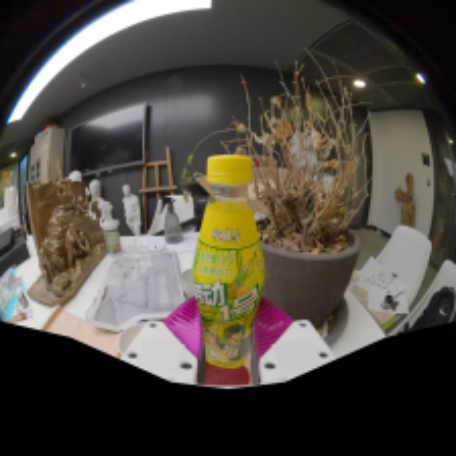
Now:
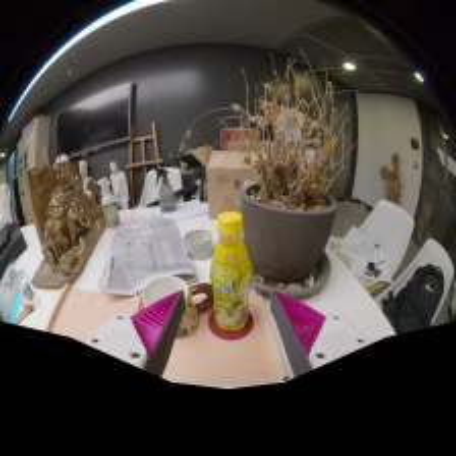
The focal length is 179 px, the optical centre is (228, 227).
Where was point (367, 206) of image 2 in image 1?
[383, 233]
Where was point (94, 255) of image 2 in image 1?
[90, 281]
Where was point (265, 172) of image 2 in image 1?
[274, 204]
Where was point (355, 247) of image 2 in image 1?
[372, 279]
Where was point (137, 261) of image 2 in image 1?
[130, 295]
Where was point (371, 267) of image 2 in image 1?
[389, 300]
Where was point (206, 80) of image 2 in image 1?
[220, 105]
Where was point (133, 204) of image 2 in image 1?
[145, 230]
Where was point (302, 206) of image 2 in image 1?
[318, 247]
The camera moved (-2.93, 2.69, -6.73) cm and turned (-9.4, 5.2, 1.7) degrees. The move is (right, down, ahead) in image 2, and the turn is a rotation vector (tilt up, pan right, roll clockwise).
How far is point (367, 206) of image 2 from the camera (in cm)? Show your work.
Match in image 1: (383, 233)
Lens distortion: too large to triangulate
Depth by eye ≈ 289.7 cm
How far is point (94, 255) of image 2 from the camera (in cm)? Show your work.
Match in image 1: (90, 281)
Lens distortion: too large to triangulate
Depth by eye ≈ 50.3 cm
